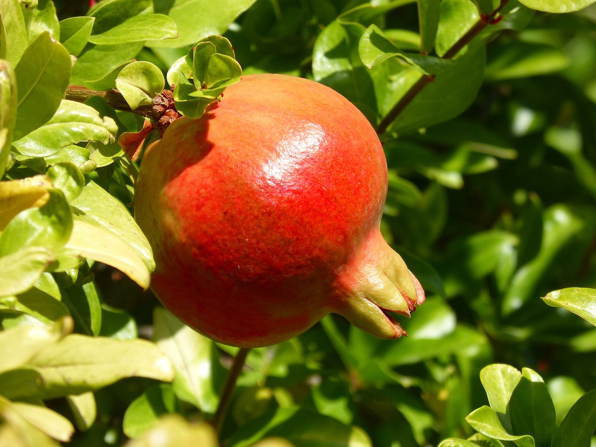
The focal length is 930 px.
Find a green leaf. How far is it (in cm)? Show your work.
Location: (96, 363)
Opposite edges: (30, 367), (167, 359)
Span in pixels = sqrt((167 - 30)^2 + (367 - 359)^2) = 137 px
Actual span: about 3.7 cm
Distance from the camera = focal length * actual span / span in pixels = 930 * 3.7 / 137 = 25.1 cm
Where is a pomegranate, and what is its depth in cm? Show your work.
Location: (274, 217)
Opposite edges: (183, 117), (381, 336)
Span in pixels = sqrt((381 - 183)^2 + (336 - 117)^2) = 295 px
Actual span: about 9.1 cm
Distance from the camera = focal length * actual span / span in pixels = 930 * 9.1 / 295 = 28.7 cm
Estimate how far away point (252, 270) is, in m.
0.28
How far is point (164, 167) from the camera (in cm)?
29.3
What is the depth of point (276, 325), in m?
0.30
